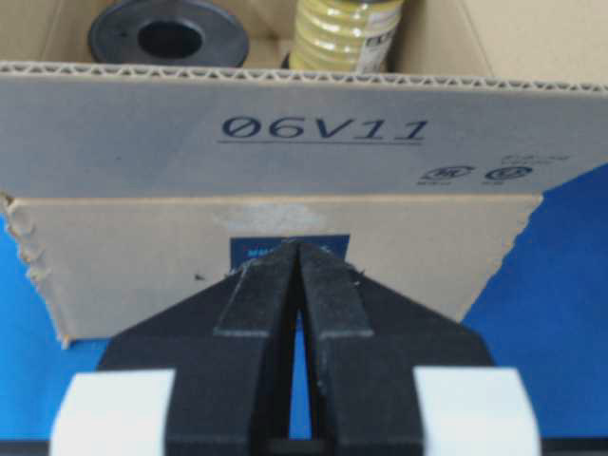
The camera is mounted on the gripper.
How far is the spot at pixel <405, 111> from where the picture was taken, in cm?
Approximately 17.5 cm.
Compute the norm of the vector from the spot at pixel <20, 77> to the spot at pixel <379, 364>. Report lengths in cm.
Approximately 11.2 cm.
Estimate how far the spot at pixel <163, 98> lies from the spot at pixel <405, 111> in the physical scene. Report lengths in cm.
Approximately 6.7 cm.
